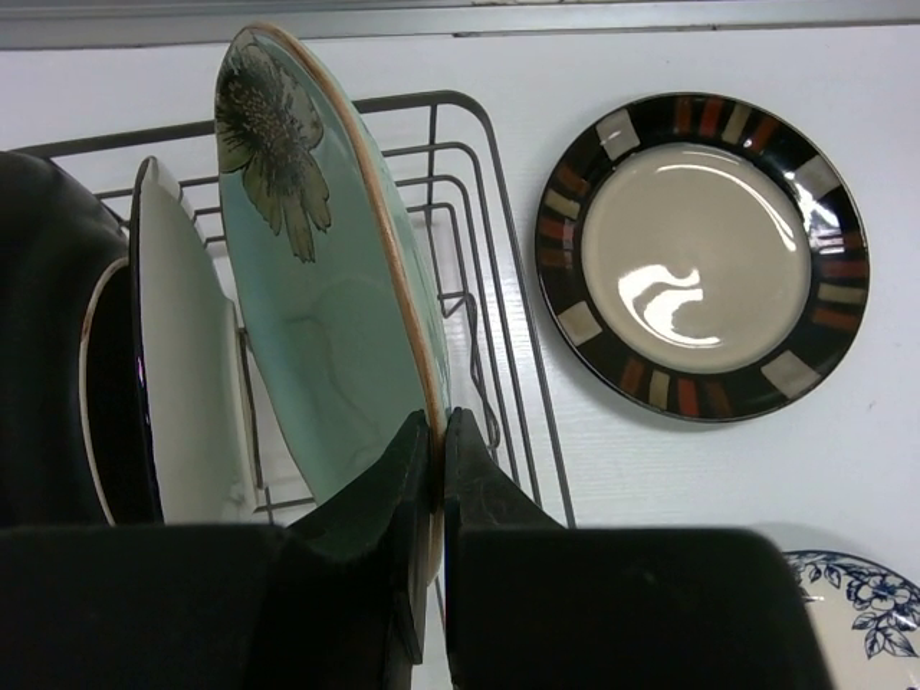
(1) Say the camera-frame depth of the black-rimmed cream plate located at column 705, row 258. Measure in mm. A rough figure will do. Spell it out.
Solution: three hundred eighty-nine millimetres
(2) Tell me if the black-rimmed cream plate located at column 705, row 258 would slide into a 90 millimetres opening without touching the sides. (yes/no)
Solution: no
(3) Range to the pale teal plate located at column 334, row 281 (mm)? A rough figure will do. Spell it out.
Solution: one hundred seventy-three millimetres
